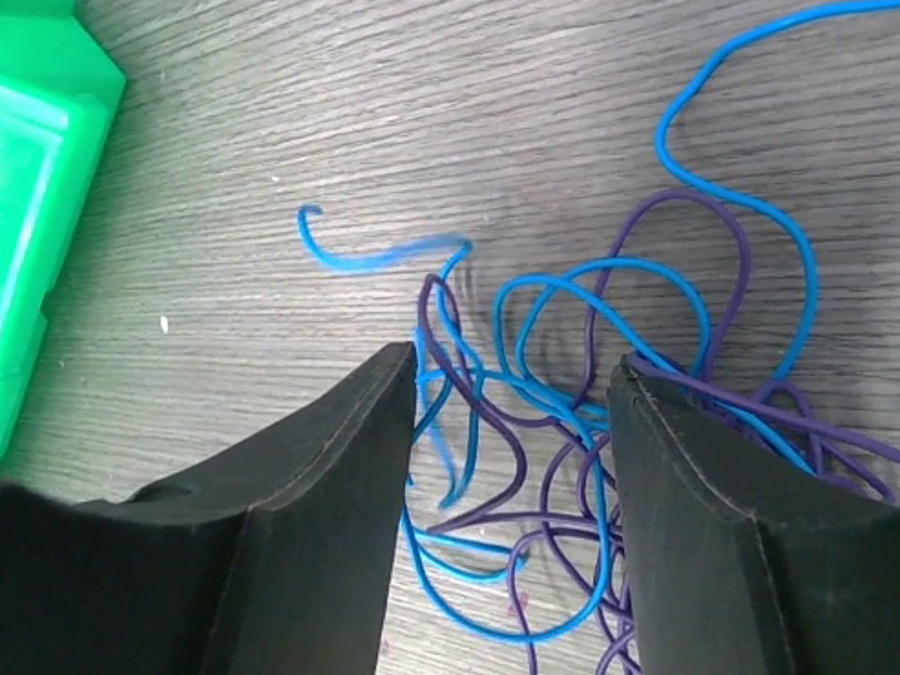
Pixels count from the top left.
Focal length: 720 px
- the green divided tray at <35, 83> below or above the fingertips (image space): above
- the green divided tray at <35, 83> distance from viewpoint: 182 mm
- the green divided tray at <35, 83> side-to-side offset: left by 123 mm
